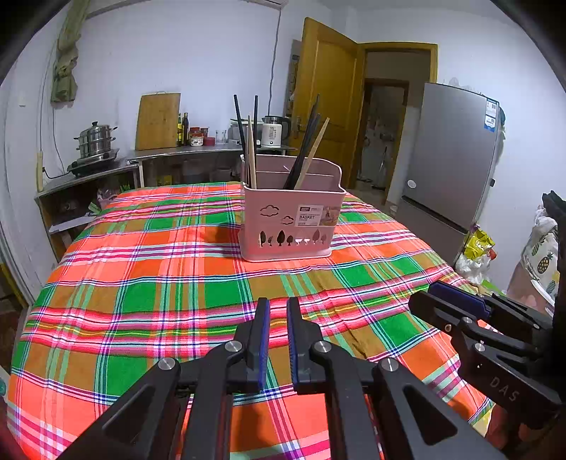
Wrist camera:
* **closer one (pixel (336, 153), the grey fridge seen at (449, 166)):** the grey fridge seen at (449, 166)
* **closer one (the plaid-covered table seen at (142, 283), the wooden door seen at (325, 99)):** the plaid-covered table
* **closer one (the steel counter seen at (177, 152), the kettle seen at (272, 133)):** the steel counter
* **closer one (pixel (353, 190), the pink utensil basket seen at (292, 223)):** the pink utensil basket seen at (292, 223)
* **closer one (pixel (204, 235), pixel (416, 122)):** pixel (204, 235)
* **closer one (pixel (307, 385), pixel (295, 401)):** pixel (307, 385)
